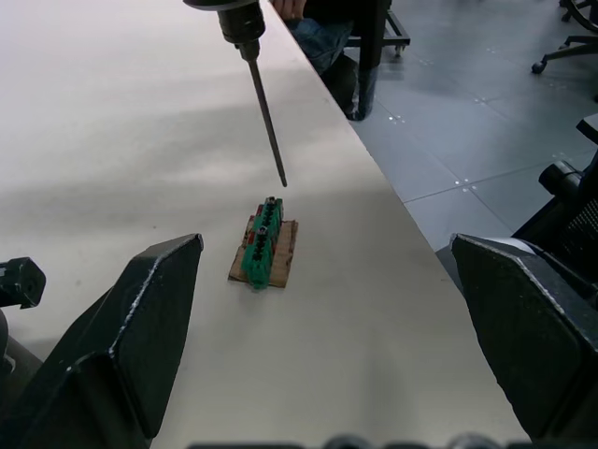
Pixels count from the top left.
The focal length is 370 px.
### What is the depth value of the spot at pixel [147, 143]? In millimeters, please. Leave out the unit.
247

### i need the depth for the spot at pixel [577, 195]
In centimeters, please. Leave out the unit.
44.3

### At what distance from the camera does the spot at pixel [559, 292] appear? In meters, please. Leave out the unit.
0.066

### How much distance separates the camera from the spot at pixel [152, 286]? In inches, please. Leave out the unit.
2.8

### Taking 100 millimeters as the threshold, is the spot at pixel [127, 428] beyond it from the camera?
No.

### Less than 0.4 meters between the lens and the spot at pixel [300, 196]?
Yes.

